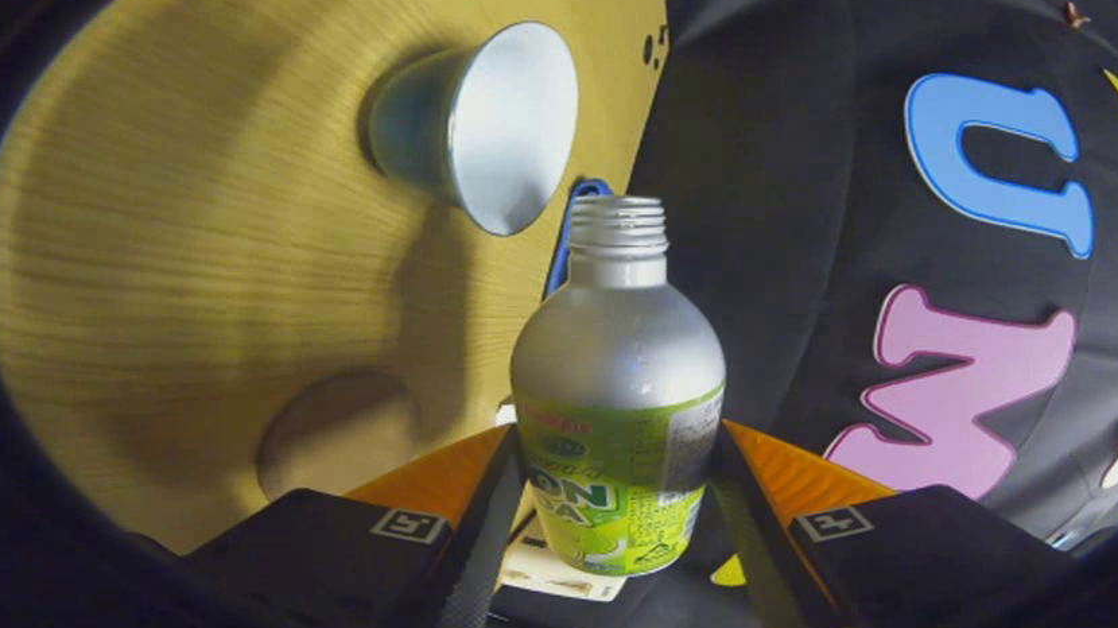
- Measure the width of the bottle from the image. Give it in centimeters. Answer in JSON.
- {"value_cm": 6.2}
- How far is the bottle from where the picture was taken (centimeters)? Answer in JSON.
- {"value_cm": 10.5}
